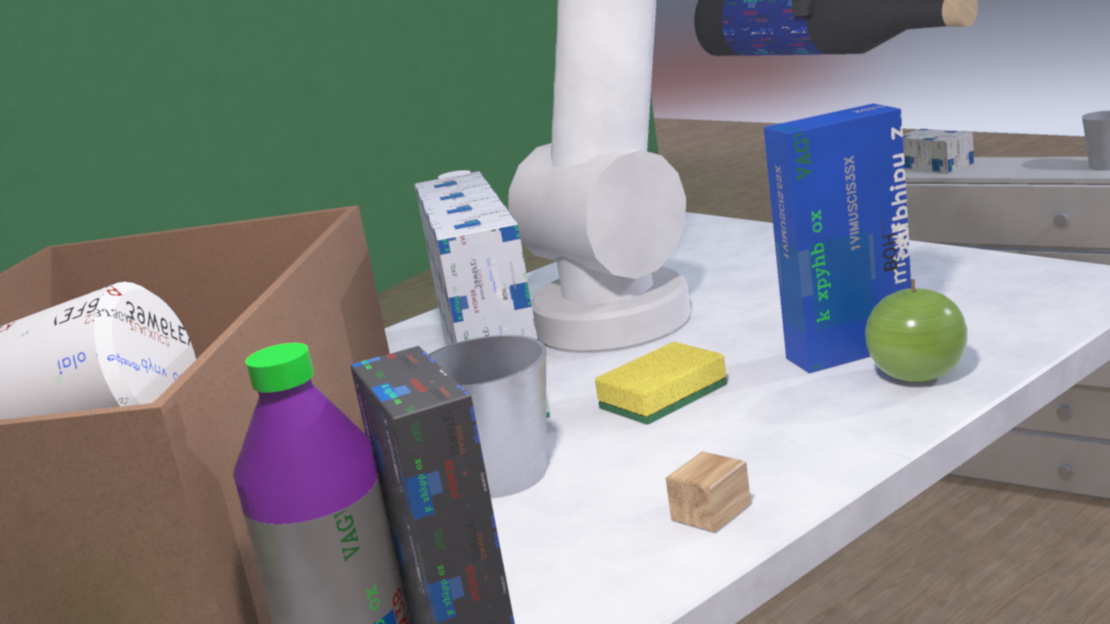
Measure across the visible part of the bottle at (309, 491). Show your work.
Real size ≈ 6.6 cm
Edges: (242, 507), (377, 476)
Apparent size = √((377 − 242)² + (507 − 476)²) = 139 px
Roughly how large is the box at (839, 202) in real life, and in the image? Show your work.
Real size ≈ 19.2 cm
Edges: (831, 112), (855, 361)
Apparent size = √((855 − 831)² + (361 − 112)²) = 250 px
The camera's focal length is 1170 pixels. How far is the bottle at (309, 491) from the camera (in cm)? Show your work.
Depth = focal length × real size / apparent size = 1170 × 6.6 / 139 = 55.6 cm
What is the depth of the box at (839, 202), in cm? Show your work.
Depth = focal length × real size / apparent size = 1170 × 19.2 / 250 = 89.9 cm
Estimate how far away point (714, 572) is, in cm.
65.7
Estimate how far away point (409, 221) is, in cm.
453.6
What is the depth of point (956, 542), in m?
2.253
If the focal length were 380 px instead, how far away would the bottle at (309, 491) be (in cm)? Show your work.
Depth = focal length × real size / apparent size = 380 × 6.6 / 139 = 18.0 cm
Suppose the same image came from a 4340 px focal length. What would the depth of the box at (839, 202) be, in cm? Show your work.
Depth = focal length × real size / apparent size = 4340 × 19.2 / 250 = 333.3 cm
